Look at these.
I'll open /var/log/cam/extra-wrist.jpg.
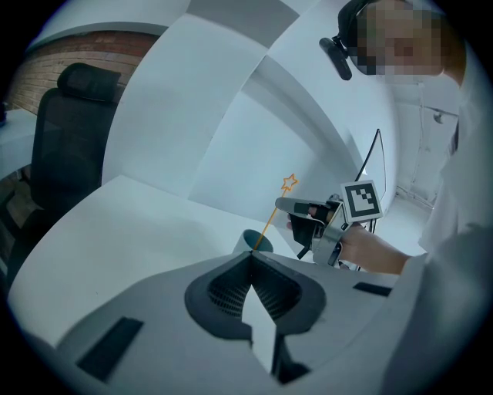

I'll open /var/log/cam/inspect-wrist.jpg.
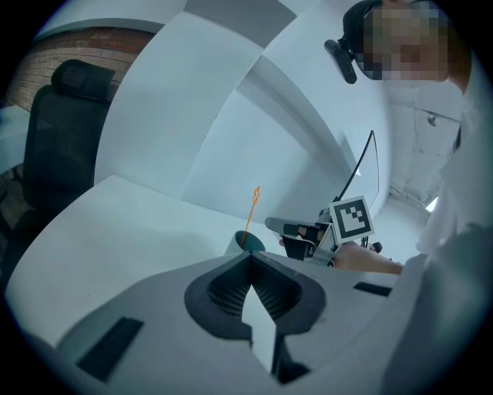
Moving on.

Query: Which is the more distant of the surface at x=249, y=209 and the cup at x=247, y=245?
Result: The surface at x=249, y=209
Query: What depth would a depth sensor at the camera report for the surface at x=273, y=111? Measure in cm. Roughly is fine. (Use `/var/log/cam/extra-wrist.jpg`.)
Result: 55 centimetres
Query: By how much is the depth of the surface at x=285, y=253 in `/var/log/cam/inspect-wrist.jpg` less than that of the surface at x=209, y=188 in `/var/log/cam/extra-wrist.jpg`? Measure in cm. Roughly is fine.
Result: 13 centimetres
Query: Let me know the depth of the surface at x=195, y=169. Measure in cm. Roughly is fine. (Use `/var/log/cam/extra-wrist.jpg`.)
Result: 42 centimetres
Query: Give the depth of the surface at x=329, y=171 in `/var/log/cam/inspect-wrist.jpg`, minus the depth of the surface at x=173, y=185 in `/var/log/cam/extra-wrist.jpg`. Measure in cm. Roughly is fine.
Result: 52 centimetres
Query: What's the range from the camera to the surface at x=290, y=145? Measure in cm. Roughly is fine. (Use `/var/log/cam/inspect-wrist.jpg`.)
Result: 69 centimetres
